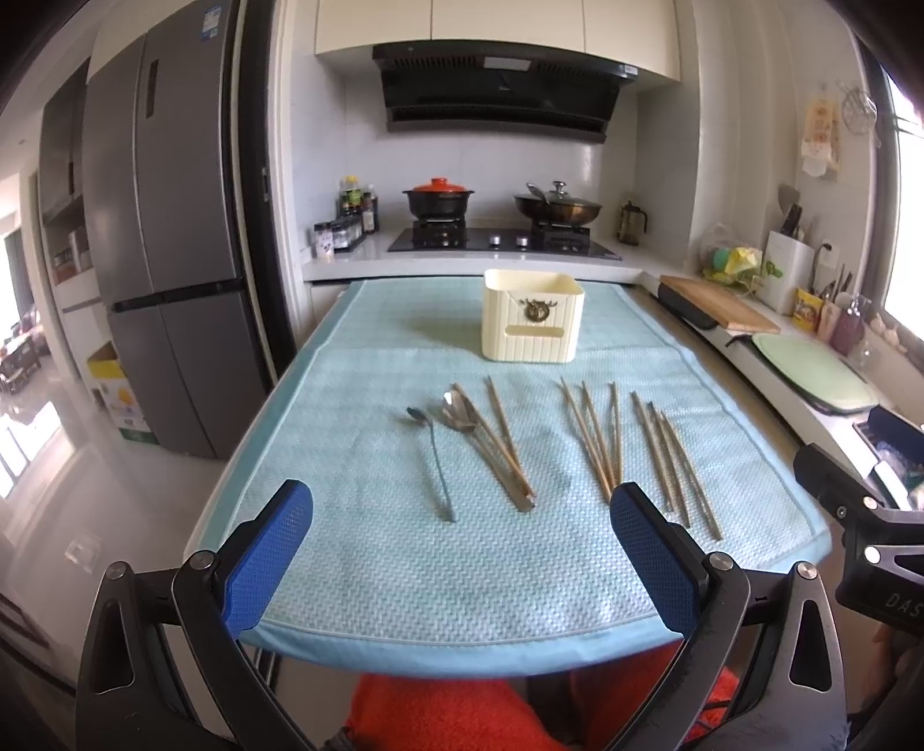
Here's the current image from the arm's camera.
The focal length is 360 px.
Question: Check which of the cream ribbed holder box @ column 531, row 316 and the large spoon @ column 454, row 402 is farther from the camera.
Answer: It's the cream ribbed holder box.

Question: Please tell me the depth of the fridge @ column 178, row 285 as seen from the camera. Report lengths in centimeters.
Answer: I'd estimate 89 centimeters.

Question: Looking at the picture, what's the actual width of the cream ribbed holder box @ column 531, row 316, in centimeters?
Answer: The cream ribbed holder box @ column 531, row 316: about 16 centimeters.

